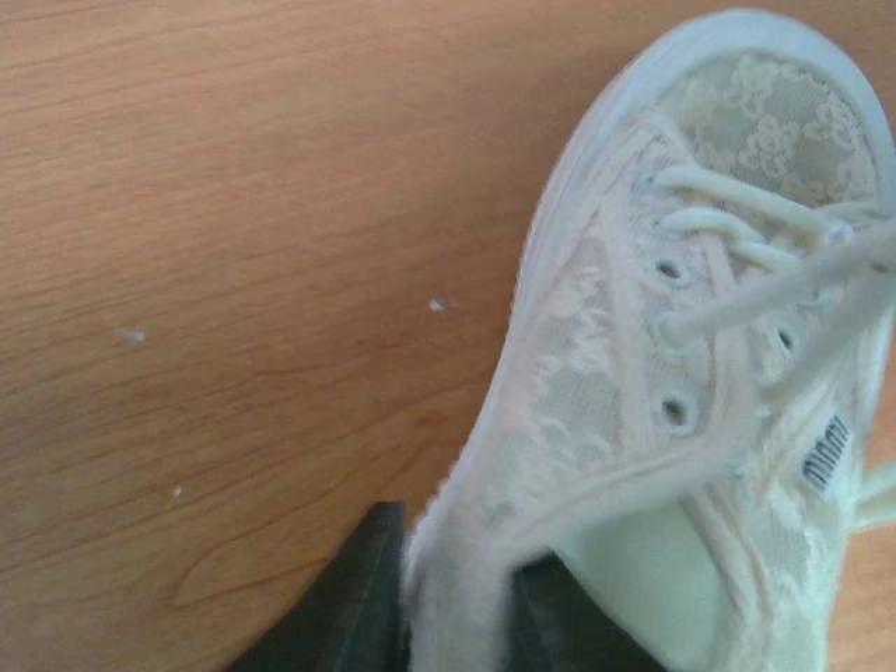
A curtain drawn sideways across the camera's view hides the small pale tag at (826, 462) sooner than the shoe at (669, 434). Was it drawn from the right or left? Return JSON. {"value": "right"}
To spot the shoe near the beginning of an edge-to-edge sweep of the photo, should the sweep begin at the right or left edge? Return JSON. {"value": "right"}
